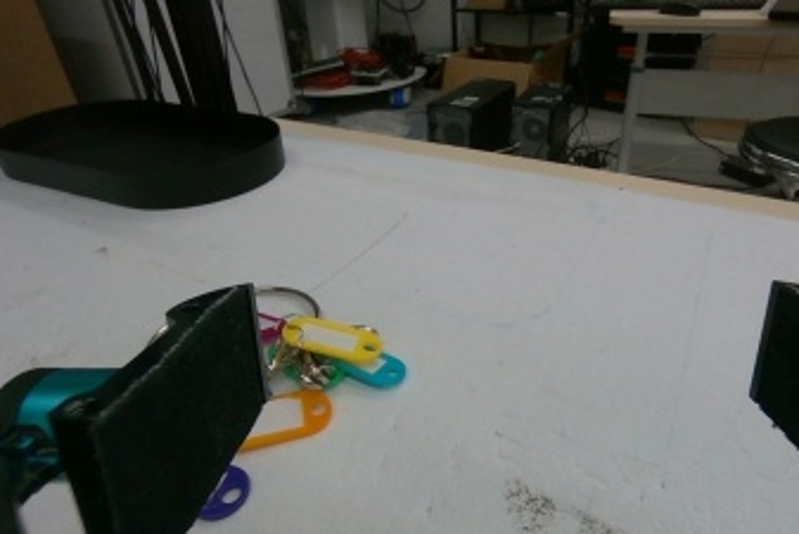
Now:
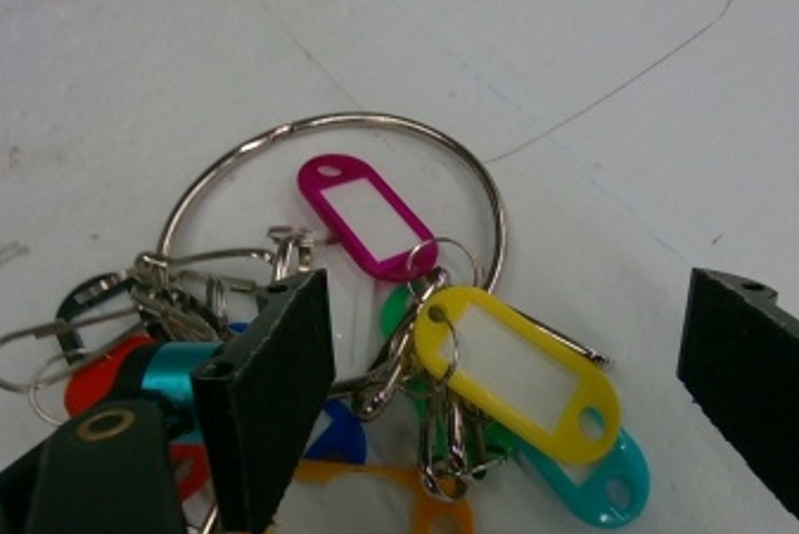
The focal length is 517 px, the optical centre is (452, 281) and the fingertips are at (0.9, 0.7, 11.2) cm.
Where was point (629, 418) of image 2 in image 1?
[387, 347]
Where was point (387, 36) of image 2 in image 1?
[241, 263]
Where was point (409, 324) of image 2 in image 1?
[280, 339]
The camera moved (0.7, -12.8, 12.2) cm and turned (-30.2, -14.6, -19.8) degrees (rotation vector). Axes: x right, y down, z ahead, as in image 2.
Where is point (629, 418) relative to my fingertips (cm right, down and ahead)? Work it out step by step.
In image 1: (387, 347)
Lens distortion: small
With the camera's turn undone = (387, 347) rotated by (30.2, 14.6, 19.8) degrees = (551, 62)
Disparity in y = 62 - 418 = -356 px
Pixels from centre = 62 - 281 = -219 px
Depth = (focal length * move down - pixels from centre * move ahead) / disparity = (517 * (-12.8) - (-219) * 12.2) / (-356) = (-6617.6 - (-2671.8)) / (-356) = -3945.8 / (-356) = 11.1 cm
Right of the camera = (x - centre x) * depth / focal length = (629 - 452) * 11.1 / 517 = 3.8 cm
Down from the camera = (y - centre y) * depth / focal length = (418 - 281) * 11.1 / 517 = 2.9 cm
From the fingertips = (right, down, depth) - fingertips = (3.8, 2.9, 11.1) - (0.9, 0.7, 11.2) = (2.9, 2.2, -0.1) cm
Is that point where the fingertips would close? no
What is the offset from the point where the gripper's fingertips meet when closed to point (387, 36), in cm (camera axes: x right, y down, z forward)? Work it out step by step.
In image 1: (241, 263)
Lens distortion: small
With the camera's turn undone = (241, 263) rotated by (30.2, 14.6, 19.8) degrees = (429, -90)
Disparity in y = -90 - 36 = -126 px
Pixels from centre = -90 - 281 = -371 px
Depth = (focal length * move down - pixels from centre * move ahead) / disparity = (517 * (-12.8) - (-371) * 12.2) / (-126) = (-6617.6 - (-4526.2)) / (-126) = -2091.4 / (-126) = 16.6 cm
Right of the camera = (x - centre x) * depth / focal length = (387 - 452) * 16.6 / 517 = -2.1 cm
Down from the camera = (y - centre y) * depth / focal length = (36 - 281) * 16.6 / 517 = -7.9 cm
From the fingertips = (right, down, depth) - fingertips = (-2.1, -7.9, 16.6) - (0.9, 0.7, 11.2) = (-3.0, -8.6, 5.4) cm
Is that point where the fingertips would close? no
